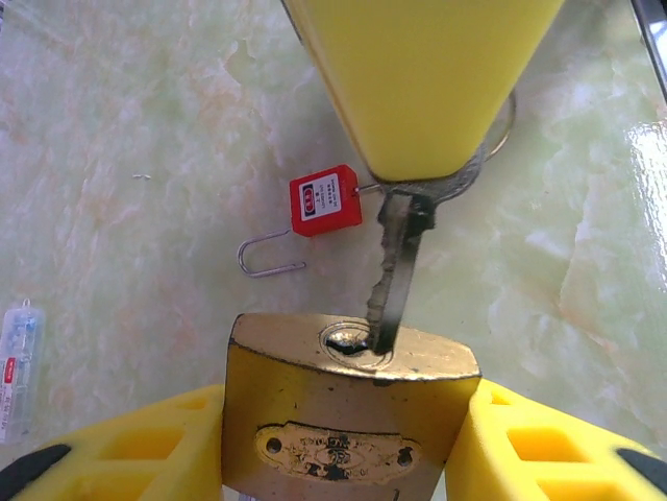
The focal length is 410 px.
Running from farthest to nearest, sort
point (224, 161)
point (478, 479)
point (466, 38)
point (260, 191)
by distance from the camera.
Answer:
point (224, 161)
point (260, 191)
point (478, 479)
point (466, 38)

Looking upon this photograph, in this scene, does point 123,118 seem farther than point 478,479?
Yes

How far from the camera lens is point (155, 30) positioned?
0.433 meters

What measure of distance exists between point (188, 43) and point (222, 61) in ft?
0.191

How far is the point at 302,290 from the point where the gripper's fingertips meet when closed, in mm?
199

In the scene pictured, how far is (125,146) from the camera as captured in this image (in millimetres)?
415

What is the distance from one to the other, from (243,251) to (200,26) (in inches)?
9.57

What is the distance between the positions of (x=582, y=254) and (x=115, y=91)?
46.8cm

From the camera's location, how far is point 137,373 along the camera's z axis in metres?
0.346

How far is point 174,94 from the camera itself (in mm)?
398

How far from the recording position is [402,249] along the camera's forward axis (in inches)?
2.71

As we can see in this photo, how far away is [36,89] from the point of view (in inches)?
20.34

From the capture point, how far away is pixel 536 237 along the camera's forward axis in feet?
0.771

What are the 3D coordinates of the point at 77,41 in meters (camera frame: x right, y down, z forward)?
(-0.314, -0.256, 0.498)

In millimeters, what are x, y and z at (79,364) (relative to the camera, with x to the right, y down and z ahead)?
(-237, 107, 379)

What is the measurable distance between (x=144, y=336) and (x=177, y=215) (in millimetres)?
108

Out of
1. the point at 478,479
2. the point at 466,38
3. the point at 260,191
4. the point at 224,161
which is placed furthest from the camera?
the point at 224,161

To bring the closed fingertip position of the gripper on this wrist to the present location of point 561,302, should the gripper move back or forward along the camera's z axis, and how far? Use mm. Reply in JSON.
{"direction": "forward", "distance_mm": 128}

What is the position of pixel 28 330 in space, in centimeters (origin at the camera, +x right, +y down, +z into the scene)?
(-30.2, 7.9, 40.1)

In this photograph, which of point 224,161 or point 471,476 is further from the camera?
point 224,161

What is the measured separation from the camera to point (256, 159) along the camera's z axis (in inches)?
13.23

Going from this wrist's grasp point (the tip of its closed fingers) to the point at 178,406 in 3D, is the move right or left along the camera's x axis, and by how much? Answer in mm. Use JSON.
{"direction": "left", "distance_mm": 31}

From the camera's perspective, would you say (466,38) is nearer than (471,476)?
Yes

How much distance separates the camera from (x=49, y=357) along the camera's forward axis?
39.9cm

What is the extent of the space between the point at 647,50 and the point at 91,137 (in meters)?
0.492

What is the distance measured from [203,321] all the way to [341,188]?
156 millimetres

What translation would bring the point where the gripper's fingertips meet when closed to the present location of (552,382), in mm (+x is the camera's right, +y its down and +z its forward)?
(116, 41, 122)
